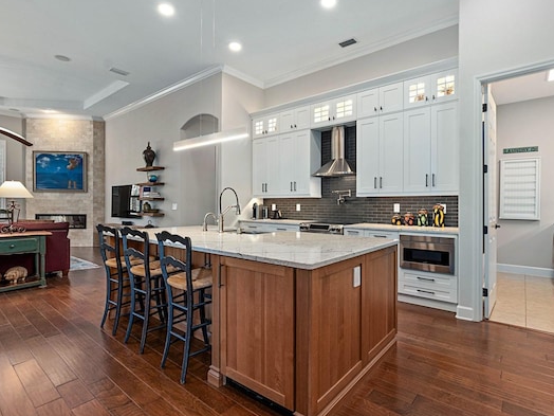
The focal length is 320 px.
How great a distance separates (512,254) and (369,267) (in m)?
4.62

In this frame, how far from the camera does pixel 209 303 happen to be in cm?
255

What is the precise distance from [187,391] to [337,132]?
13.0 ft

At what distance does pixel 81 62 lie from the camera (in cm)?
574

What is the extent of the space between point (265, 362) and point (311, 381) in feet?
1.07

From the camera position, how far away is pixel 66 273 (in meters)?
5.54

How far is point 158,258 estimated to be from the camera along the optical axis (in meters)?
3.38

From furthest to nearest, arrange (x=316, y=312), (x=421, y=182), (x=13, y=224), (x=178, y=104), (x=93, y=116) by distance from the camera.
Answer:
1. (x=93, y=116)
2. (x=178, y=104)
3. (x=13, y=224)
4. (x=421, y=182)
5. (x=316, y=312)

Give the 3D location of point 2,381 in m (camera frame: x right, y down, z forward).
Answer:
(-1.87, 1.19, 2.28)

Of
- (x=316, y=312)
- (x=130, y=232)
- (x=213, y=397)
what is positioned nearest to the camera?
(x=316, y=312)

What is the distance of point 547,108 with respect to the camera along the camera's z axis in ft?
16.3

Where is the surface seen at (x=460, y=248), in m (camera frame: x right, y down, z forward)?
(1.96, 0.43, 3.27)

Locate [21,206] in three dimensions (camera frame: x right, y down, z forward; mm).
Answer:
(-6669, -24, 8781)

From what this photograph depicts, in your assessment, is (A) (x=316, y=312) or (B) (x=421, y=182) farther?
(B) (x=421, y=182)

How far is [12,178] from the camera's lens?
340 inches

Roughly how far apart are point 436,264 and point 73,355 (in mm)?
3615

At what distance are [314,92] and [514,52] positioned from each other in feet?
10.0

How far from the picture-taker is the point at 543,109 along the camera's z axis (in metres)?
4.99

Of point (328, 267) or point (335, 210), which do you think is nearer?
point (328, 267)

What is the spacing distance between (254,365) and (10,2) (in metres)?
5.09

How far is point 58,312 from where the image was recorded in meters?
3.68

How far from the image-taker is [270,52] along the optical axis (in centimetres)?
500
